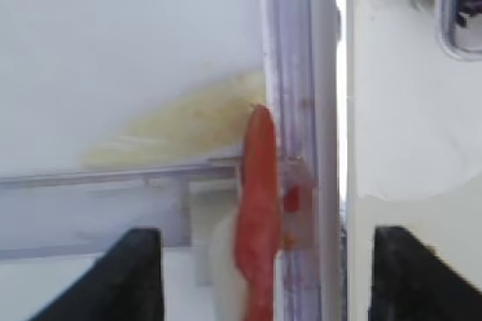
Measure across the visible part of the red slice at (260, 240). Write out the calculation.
Real size: about 1.5 cm
Edge pixels: (235, 240), (280, 241)
Apparent size = sqrt((280 - 235)^2 + (241 - 240)^2) = 45 px
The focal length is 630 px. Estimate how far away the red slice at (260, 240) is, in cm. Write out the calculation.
Depth = focal length * real size / apparent size = 630 * 1.5 / 45 = 21.0 cm
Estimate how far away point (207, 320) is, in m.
0.27
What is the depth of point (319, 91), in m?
0.24
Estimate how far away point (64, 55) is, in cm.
22.8
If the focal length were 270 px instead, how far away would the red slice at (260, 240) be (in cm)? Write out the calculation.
Depth = focal length * real size / apparent size = 270 * 1.5 / 45 = 9.0 cm
